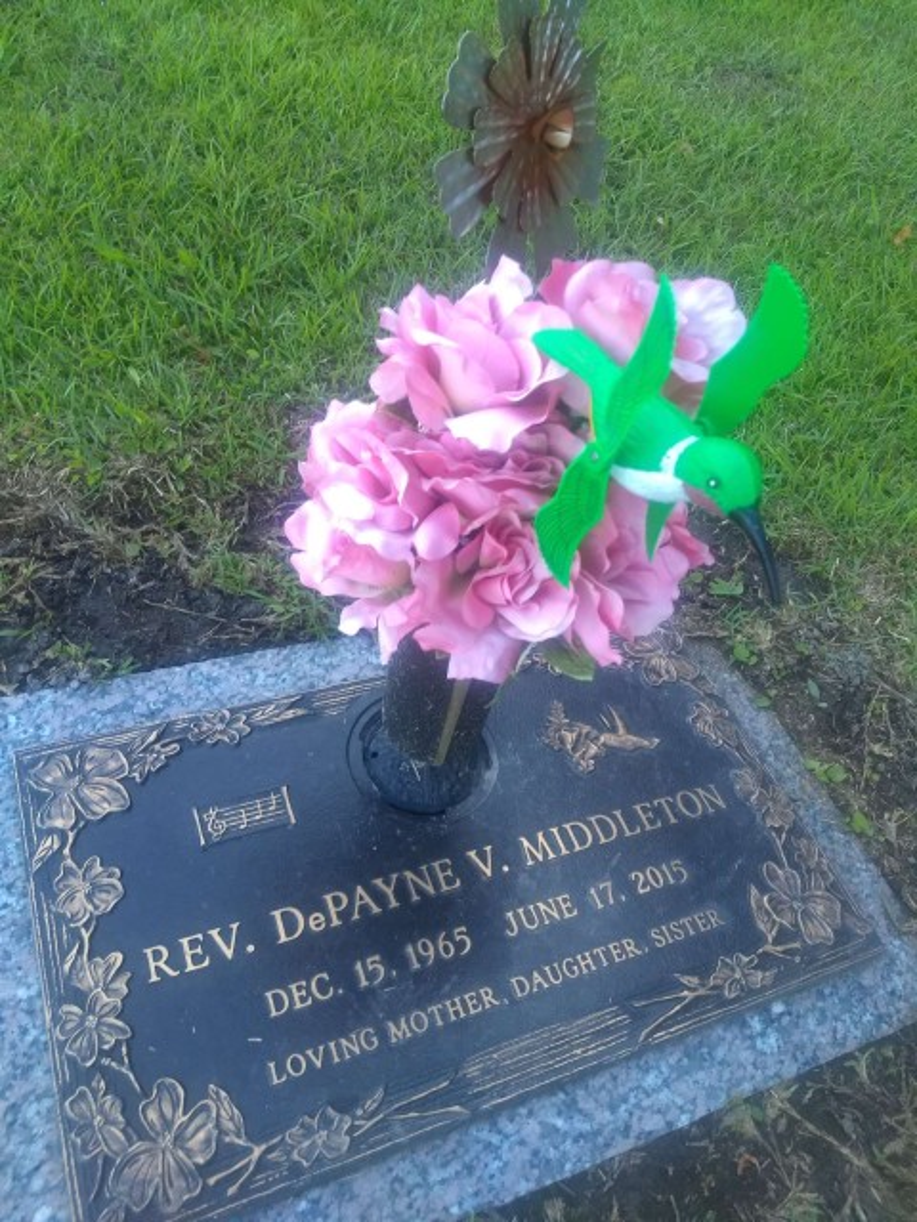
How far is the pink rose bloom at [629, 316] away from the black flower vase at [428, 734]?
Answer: 0.384 meters
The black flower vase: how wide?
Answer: 0.083 meters
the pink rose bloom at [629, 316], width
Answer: 0.111 meters
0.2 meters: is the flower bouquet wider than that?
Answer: Yes
